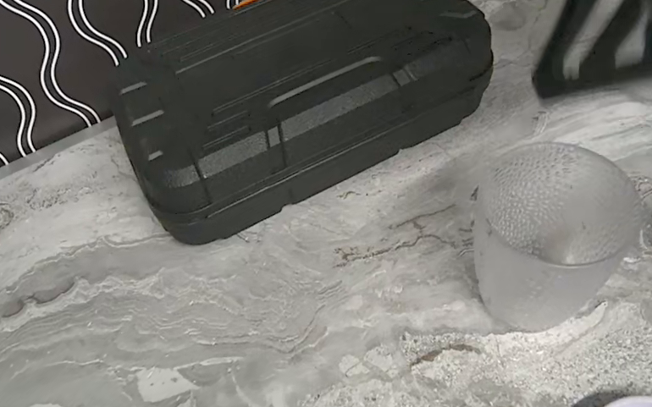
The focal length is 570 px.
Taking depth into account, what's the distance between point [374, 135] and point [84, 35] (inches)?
9.8 inches

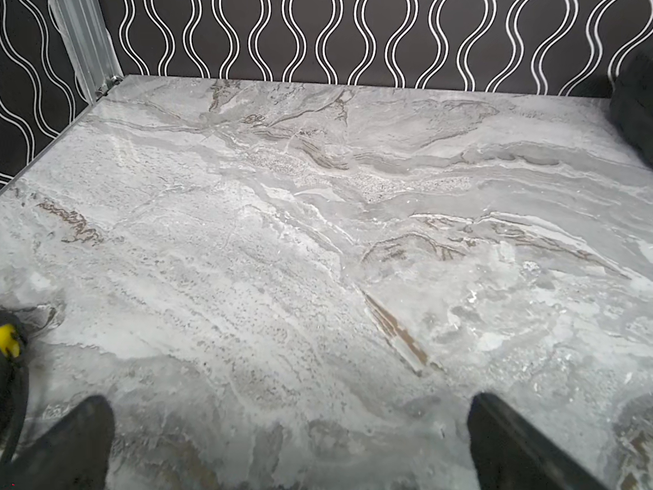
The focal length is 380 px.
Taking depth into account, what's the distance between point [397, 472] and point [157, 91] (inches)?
15.2 inches

